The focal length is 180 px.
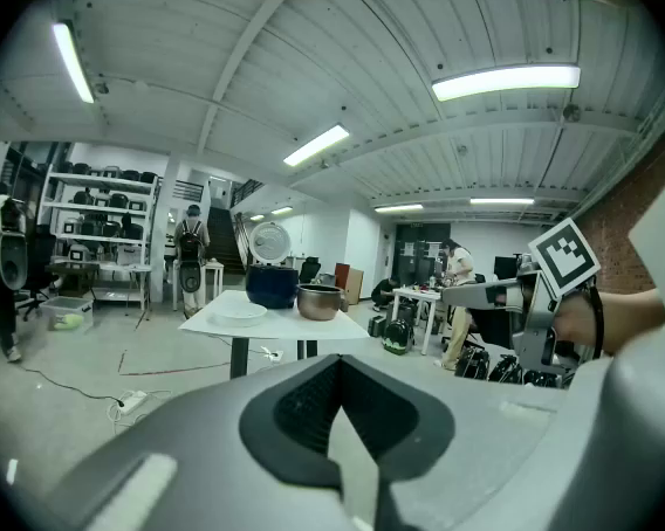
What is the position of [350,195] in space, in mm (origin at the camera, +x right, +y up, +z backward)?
(443, 1721, -4179)

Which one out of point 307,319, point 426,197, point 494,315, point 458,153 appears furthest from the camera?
point 426,197

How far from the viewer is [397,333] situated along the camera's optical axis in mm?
1942

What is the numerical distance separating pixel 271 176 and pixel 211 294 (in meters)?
2.783

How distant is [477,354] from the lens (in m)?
1.171

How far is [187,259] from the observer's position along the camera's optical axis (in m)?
1.996

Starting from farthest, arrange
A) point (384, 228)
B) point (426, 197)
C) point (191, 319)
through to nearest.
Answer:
point (384, 228) → point (426, 197) → point (191, 319)

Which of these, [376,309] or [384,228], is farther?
[384,228]

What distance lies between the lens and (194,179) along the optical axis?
587.7 centimetres

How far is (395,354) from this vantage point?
6.227ft

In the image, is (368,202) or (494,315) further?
(368,202)

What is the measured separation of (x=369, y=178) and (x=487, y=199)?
237.1cm

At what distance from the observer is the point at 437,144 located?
200.2cm

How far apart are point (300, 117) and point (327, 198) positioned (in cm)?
277.9

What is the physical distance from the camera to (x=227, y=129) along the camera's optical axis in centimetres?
212.5

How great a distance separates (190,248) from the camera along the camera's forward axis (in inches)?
78.85

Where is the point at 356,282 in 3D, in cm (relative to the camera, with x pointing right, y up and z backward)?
(58.9, -41.9, -429.3)

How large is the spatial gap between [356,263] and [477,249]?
3.368m

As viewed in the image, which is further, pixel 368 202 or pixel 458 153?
pixel 368 202

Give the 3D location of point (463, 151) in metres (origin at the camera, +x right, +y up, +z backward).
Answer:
(1.867, 1.656, -1.935)

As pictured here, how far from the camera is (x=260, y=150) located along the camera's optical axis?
276.0 cm

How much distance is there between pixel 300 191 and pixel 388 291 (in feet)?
10.500

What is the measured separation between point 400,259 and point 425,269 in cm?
300.5
